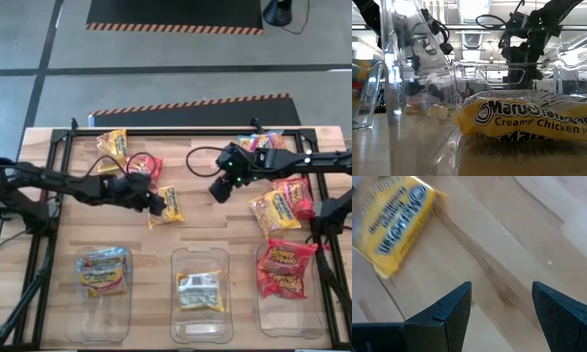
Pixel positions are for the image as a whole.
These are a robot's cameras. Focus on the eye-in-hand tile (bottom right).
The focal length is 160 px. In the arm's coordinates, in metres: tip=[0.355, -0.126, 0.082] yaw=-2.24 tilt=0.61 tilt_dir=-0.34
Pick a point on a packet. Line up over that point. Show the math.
Packet: pixel (389, 220)
Spot straight below the gripper: (514, 294)
Error right in the picture ≈ -0.147 m
Error up in the picture ≈ 0.089 m
Picture right, in the arm's axes = (cos(yaw), sin(yaw)) = (cos(-2.24), sin(-2.24)) = (-0.620, -0.784)
Picture up, in the arm's axes = (-sin(yaw), cos(yaw)) = (0.784, -0.620)
Move = error right · picture right + error up · picture up = -0.147 · (-0.620, -0.784) + 0.089 · (0.784, -0.620) = (0.161, 0.060) m
New position = tip + move = (0.355, -0.126) + (0.161, 0.060) = (0.516, -0.066) m
Length of the move = √(0.161² + 0.060²) = 0.172 m
Lined up before the move (within 0.02 m)? 0.172 ≥ 0.02, so no
